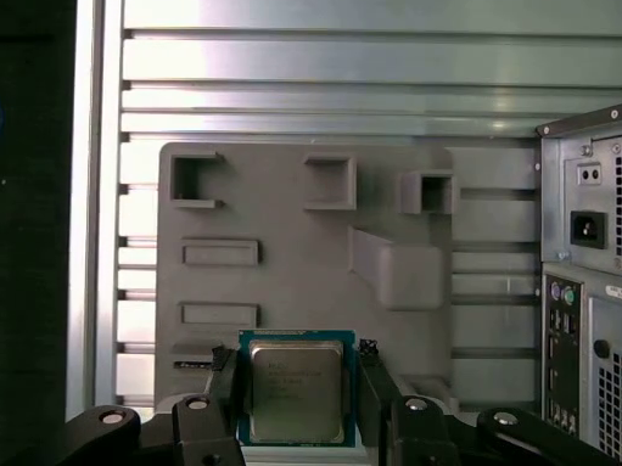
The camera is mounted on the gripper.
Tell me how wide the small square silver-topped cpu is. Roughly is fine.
Roughly 28 mm.
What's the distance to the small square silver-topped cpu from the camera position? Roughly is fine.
That's 150 mm.
